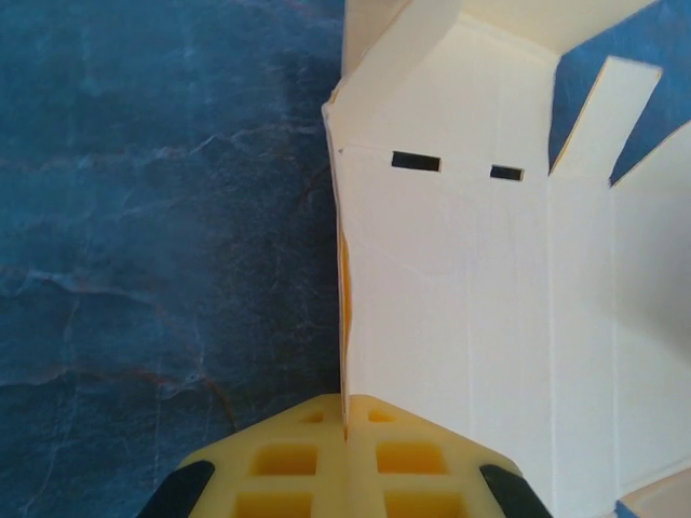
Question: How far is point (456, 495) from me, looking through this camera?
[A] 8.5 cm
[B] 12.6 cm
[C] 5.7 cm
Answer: C

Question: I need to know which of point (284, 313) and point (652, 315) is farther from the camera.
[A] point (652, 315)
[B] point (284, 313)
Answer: A

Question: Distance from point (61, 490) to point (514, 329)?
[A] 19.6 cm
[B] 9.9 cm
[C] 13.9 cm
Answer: C

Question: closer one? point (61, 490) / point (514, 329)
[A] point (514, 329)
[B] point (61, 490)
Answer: B

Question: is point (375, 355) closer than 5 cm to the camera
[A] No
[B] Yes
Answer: A

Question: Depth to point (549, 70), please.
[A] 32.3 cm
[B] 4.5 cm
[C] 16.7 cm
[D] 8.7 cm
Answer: C

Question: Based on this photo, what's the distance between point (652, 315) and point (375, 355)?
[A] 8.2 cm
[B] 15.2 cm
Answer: B

